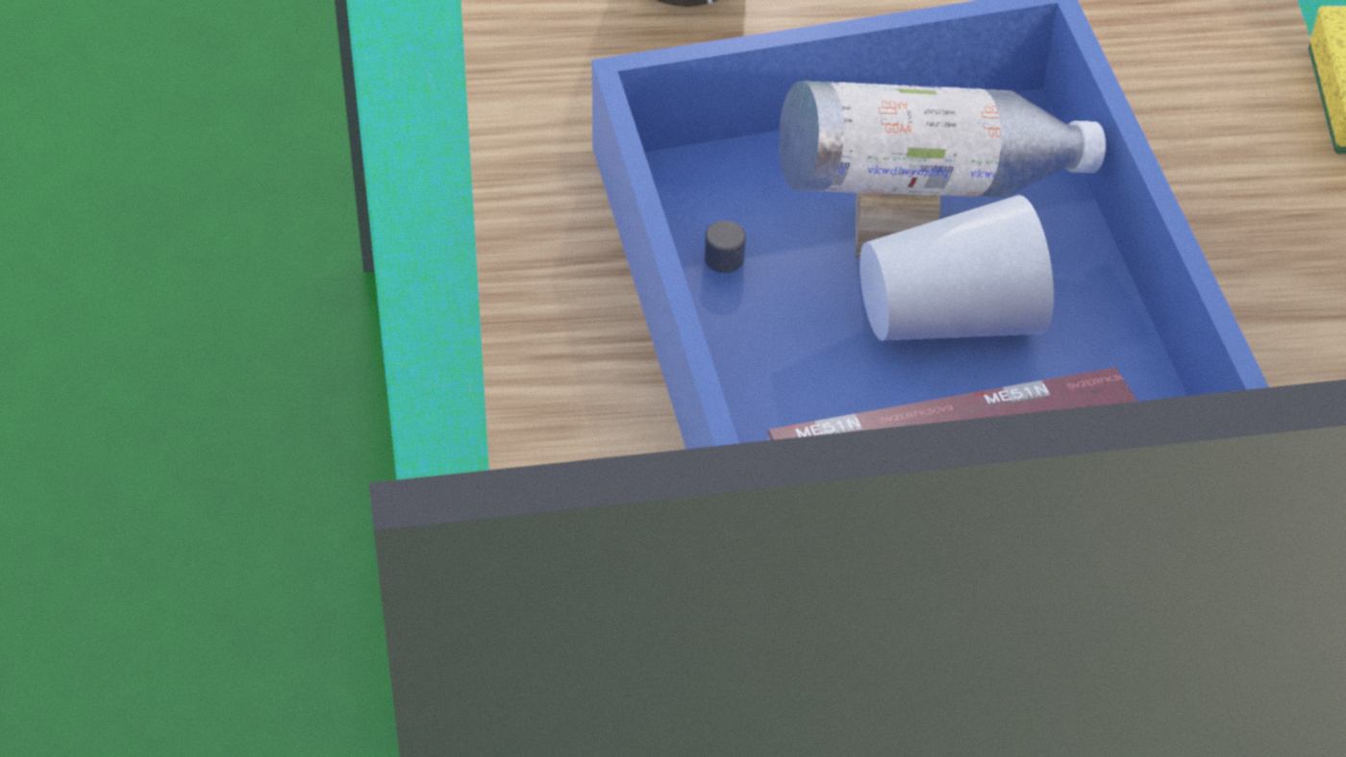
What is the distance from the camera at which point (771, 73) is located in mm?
1621

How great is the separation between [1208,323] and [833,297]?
0.733 feet

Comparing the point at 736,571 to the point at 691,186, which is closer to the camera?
the point at 736,571

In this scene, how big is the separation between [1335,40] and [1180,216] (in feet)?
0.752

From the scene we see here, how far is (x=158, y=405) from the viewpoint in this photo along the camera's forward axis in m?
2.502

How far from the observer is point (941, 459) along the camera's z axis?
908 mm

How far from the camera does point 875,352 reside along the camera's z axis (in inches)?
60.91

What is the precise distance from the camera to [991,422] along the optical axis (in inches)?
36.16

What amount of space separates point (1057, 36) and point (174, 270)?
3.964 feet

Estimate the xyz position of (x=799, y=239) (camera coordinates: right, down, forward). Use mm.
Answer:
(75, -83, 1602)

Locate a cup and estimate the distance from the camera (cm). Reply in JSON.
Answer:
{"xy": [961, 276], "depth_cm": 149.7}

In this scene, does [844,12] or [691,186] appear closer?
[691,186]

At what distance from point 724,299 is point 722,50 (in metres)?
0.152

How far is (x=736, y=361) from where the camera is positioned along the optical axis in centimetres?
154.1

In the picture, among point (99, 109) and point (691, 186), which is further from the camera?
point (99, 109)

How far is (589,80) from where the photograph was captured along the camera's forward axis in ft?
5.545

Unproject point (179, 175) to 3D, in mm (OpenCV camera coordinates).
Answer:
(-495, -204, 2691)

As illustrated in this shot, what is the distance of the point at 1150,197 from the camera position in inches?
60.37
